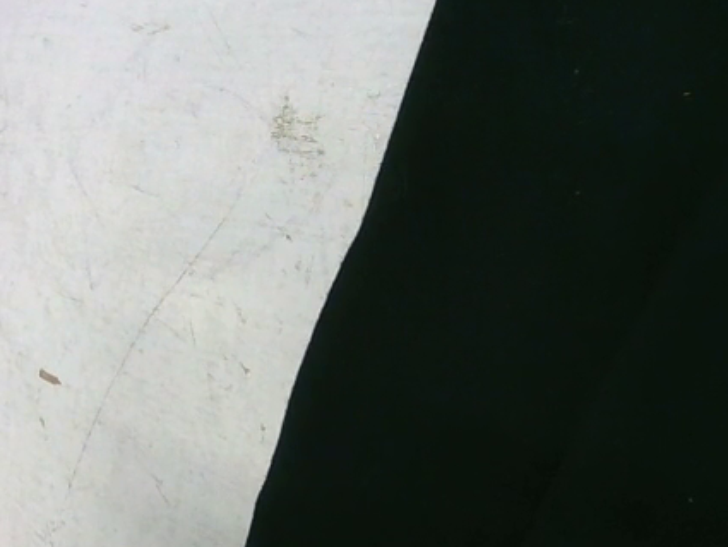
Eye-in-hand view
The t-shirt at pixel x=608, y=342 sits 13.9 cm from the camera.
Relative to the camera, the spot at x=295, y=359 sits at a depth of 16.9 cm.
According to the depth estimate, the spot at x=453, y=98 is 15.3 cm from the camera.
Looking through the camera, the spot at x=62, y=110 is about 21.2 cm away.
